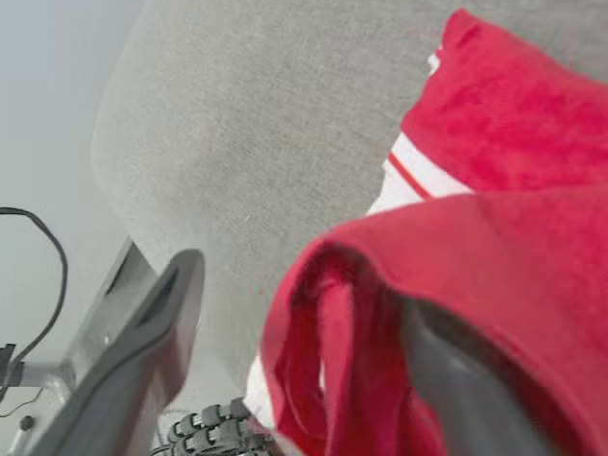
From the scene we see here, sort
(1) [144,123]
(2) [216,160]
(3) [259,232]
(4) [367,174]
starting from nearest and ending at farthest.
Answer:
(4) [367,174]
(3) [259,232]
(2) [216,160]
(1) [144,123]

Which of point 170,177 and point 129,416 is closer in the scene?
point 129,416

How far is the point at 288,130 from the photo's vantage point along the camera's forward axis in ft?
0.896

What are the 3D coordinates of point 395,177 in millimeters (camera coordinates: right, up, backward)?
(37, 21, -194)

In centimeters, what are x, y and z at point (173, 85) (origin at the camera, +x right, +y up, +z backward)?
(-11.2, 12.2, -39.8)

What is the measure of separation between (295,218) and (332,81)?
0.077 m

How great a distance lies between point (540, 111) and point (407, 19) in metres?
0.101

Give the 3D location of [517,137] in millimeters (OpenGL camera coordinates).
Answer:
(72, 31, -160)

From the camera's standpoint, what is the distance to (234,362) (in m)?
0.275

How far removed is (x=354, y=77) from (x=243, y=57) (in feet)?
0.373

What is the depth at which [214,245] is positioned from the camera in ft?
1.008

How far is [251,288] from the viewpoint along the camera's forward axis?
27.5 cm

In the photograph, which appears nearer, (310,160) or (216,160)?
(310,160)

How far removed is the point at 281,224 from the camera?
0.264 meters

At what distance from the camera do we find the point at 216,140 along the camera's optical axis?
32.7 cm

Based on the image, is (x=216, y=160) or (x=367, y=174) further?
(x=216, y=160)

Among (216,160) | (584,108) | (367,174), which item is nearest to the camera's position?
(584,108)

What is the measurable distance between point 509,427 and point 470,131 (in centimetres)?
12.7

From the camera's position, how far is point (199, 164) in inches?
13.28

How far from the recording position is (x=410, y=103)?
0.713 feet

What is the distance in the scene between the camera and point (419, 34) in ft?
0.732

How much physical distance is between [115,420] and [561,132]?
0.152 metres

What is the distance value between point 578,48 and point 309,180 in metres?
0.133
